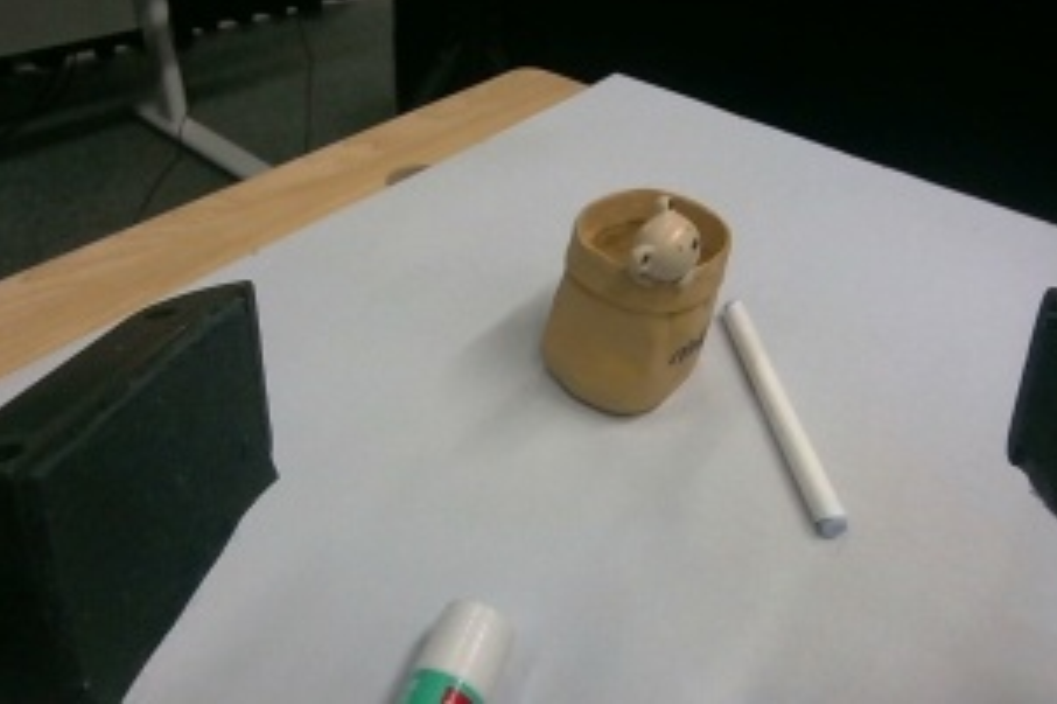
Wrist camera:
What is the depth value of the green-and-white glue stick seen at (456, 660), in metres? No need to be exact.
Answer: 0.23
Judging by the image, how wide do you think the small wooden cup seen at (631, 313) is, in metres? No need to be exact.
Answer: 0.07
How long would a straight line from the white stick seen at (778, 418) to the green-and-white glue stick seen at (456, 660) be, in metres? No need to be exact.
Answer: 0.19
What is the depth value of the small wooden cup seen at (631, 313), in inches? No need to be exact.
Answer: 13
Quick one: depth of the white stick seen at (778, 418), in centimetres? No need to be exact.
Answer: 35
